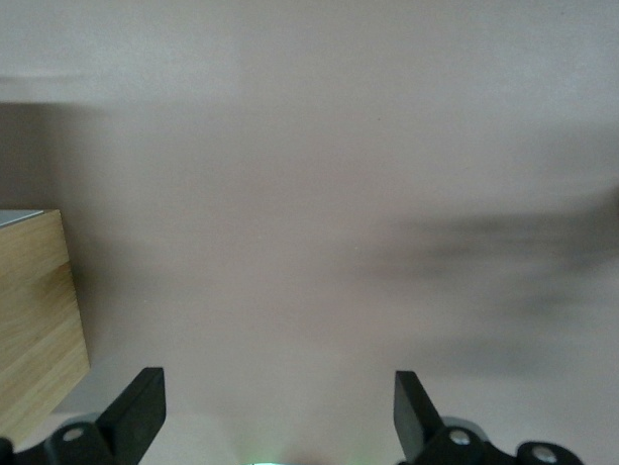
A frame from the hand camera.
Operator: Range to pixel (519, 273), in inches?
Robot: about 20.2 inches
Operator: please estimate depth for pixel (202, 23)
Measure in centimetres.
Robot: about 44.3 centimetres
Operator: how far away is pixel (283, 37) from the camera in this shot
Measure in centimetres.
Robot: about 44.4 centimetres
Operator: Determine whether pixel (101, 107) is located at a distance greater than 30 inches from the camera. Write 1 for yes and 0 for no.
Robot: 0
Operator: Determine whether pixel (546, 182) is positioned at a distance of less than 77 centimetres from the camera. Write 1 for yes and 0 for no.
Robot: 1
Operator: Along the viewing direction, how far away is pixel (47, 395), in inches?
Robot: about 18.9 inches
